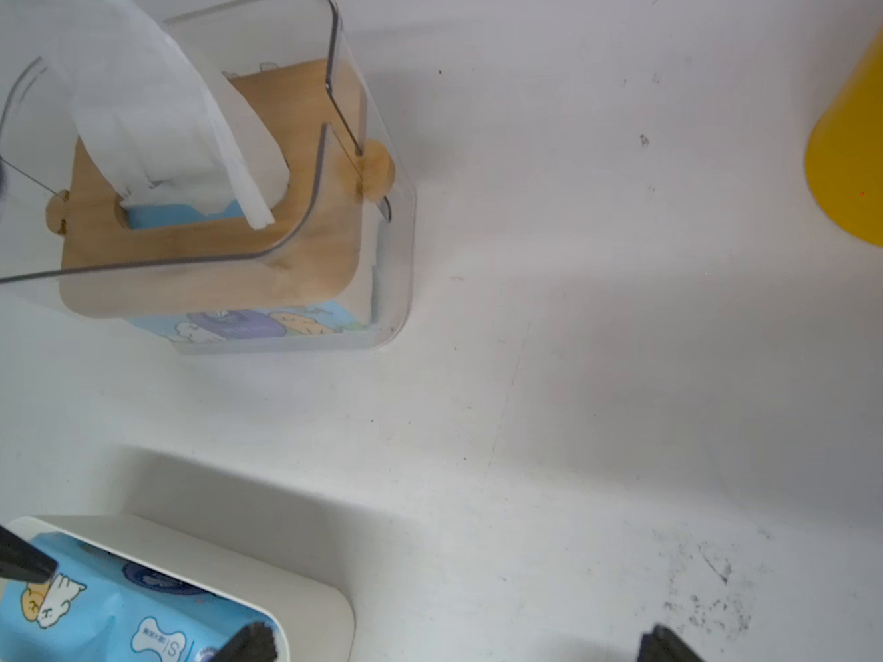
Question: If the gripper must avoid moving toward the blue pack, should it shift left or right in the camera image?
Answer: Right.

Question: With pixel x growing to the right, is the gripper's x-coordinate larger or smaller than the blue pack's in the camera image?
Answer: Larger.

